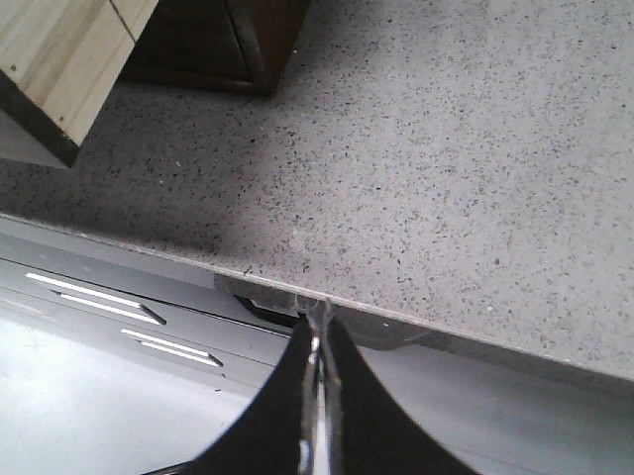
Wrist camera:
Judging from the image, how far is the spot at pixel (422,295) from the spot at pixel (181,385)?
A) 447 millimetres B) 918 millimetres
Answer: B
The spot at pixel (597,122) is how far from the camera?
A) 288 millimetres B) 181 millimetres C) 71 millimetres D) 114 millimetres
Answer: A
How far off is the spot at pixel (361,324) from whoever took this picture?
A) 176 millimetres B) 275 millimetres C) 427 millimetres
Answer: B
Where along the depth axis is the spot at pixel (497,302), counting from the camera?
A) 133 millimetres B) 247 millimetres
Answer: B
Can you see whether the spot at pixel (95,374) or the spot at pixel (422,295) is farther from the camera?
A) the spot at pixel (95,374) B) the spot at pixel (422,295)
Answer: A
